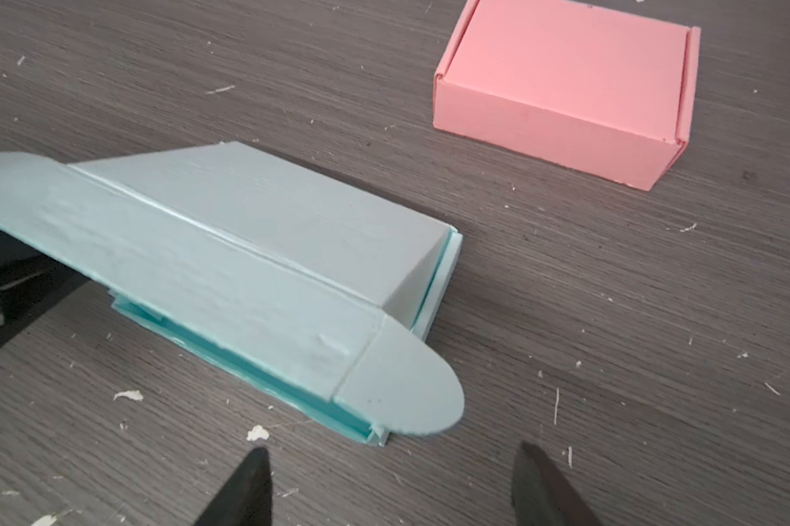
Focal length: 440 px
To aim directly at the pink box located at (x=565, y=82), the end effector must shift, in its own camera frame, up.
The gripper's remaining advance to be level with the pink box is 21.6 cm.
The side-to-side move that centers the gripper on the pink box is 10.0 cm to the right.
